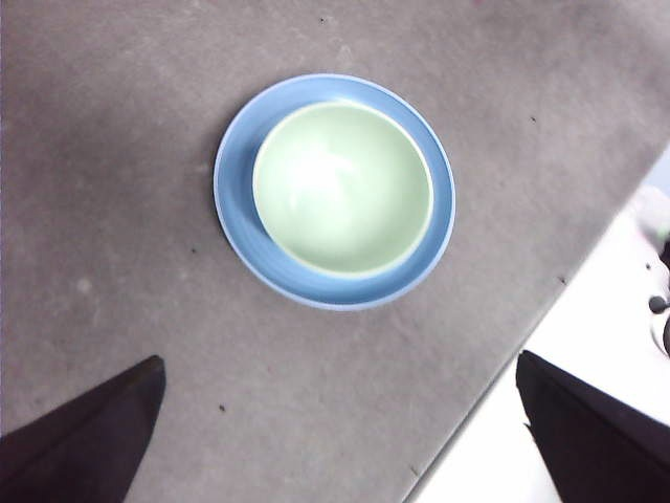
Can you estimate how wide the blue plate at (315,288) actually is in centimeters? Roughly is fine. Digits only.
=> 20
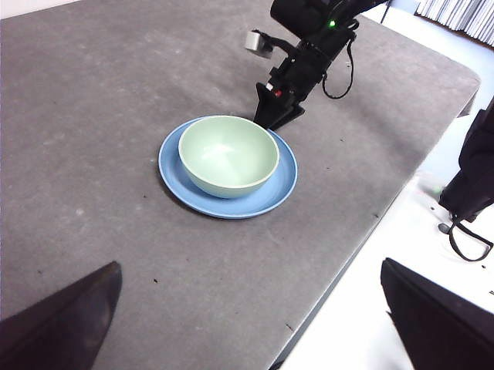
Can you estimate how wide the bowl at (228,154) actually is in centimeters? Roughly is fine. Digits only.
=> 13
